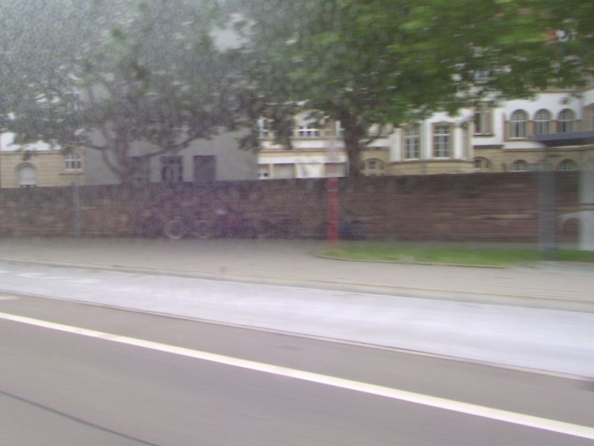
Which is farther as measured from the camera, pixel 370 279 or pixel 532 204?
pixel 532 204

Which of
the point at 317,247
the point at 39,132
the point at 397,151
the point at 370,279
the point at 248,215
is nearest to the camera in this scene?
the point at 370,279

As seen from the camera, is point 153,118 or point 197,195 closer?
point 197,195

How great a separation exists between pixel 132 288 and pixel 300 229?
35.1ft

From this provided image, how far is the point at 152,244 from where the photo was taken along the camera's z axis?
1933cm

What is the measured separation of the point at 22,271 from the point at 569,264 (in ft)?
42.7

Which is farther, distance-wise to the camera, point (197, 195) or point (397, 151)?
point (397, 151)

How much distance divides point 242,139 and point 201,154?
575cm

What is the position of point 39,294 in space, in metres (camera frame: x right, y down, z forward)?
(-5.11, 1.38, 10.45)

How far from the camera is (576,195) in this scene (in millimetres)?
19756

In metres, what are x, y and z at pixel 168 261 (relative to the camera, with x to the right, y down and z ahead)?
(-3.36, 0.98, 14.23)

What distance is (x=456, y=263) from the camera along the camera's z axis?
12.8 metres

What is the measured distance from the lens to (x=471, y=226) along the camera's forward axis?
20198 mm

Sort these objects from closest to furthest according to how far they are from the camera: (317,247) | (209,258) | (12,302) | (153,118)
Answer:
(12,302)
(209,258)
(317,247)
(153,118)

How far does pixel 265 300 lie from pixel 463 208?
12.2 metres

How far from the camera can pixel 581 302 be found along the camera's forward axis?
877 cm

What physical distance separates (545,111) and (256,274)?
2057 inches

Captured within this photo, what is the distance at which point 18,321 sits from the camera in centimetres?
775

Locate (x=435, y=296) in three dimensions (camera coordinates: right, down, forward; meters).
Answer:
(2.24, 1.16, 9.75)

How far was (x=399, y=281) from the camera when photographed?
34.7 feet

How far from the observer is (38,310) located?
871cm

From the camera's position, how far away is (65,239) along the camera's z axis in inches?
871

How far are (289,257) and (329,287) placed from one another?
4.28 meters
